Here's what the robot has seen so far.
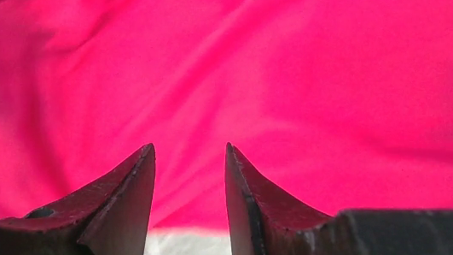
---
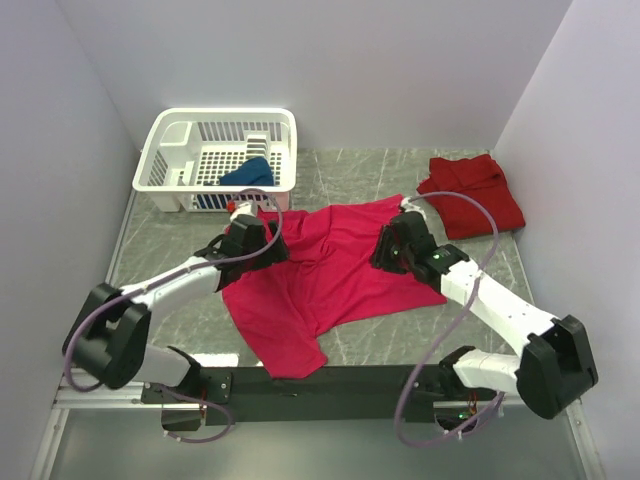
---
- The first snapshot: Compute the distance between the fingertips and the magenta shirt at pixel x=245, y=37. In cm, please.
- About 11.7 cm from the magenta shirt at pixel x=245, y=37.
